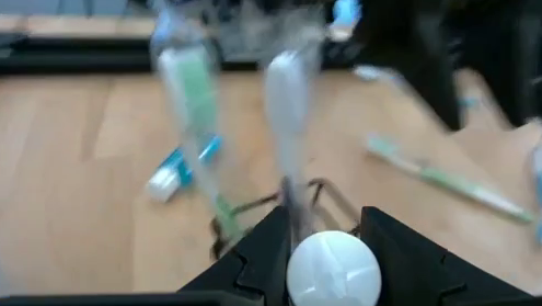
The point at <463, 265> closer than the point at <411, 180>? Yep
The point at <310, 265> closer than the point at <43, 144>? Yep
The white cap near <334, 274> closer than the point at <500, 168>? Yep
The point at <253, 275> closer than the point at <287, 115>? Yep
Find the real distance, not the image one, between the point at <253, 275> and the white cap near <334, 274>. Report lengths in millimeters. 21 millimetres
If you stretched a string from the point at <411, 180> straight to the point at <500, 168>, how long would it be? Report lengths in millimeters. 131 millimetres
